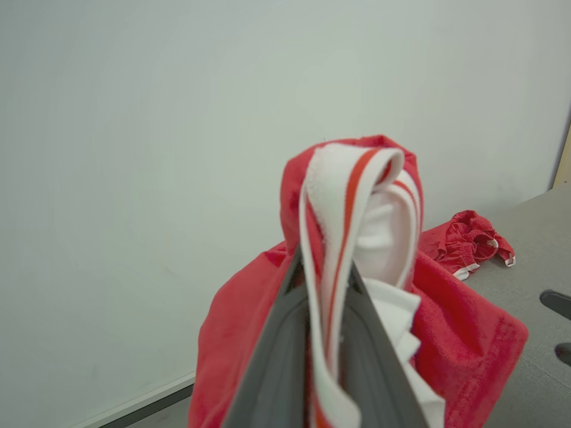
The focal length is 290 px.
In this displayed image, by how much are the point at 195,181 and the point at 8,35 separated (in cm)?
34.1

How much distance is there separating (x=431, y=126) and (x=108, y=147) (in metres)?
0.839

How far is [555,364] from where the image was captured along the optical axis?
14.51 inches

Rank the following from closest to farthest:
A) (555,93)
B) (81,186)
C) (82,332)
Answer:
(81,186) < (82,332) < (555,93)

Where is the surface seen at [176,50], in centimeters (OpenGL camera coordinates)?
(-18.9, 28.9, -53.6)

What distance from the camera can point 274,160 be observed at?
68.1 centimetres

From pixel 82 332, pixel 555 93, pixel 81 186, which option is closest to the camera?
pixel 81 186

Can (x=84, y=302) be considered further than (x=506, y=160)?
No

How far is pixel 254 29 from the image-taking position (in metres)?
0.576

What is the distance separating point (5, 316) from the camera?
54.9cm

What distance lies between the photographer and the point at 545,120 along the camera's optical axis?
113.9cm

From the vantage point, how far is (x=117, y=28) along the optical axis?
493 mm

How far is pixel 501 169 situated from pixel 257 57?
1.089 meters

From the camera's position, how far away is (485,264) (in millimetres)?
561

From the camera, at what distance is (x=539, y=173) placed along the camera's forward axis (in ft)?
4.183

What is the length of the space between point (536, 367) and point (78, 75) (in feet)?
2.796

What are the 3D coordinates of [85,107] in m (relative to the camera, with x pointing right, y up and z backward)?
(-0.328, 0.175, -0.508)

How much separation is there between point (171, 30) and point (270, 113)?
225mm

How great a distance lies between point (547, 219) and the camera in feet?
2.214

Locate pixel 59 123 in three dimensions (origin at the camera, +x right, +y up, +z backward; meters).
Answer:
(-0.365, 0.146, -0.500)

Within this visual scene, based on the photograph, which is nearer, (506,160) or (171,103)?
(171,103)

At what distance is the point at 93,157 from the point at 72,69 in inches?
5.51
